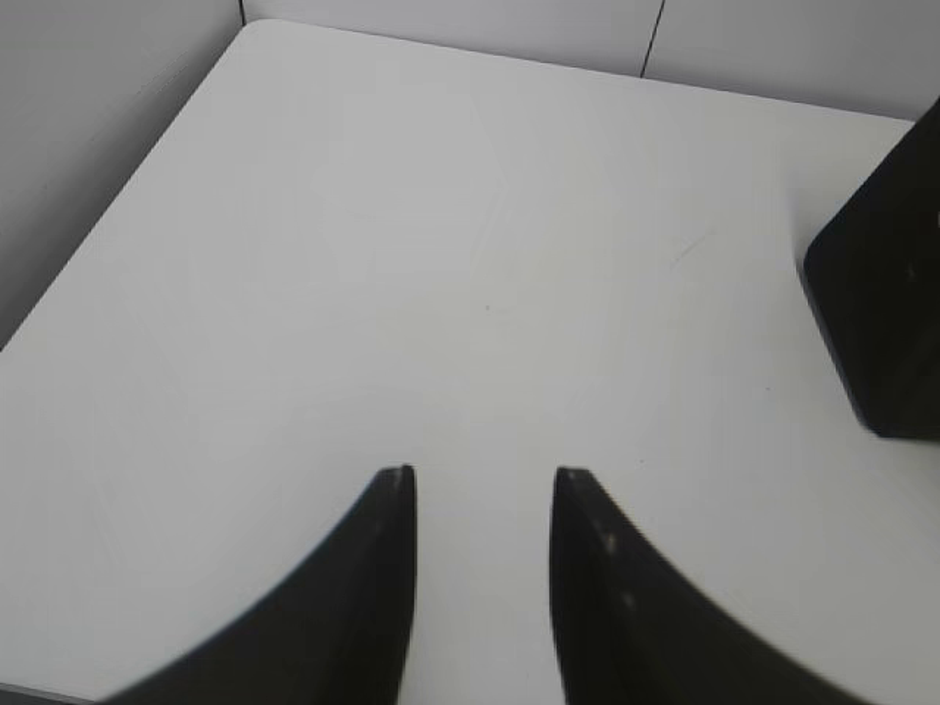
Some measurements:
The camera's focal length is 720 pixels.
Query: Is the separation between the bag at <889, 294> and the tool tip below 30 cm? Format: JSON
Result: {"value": false}
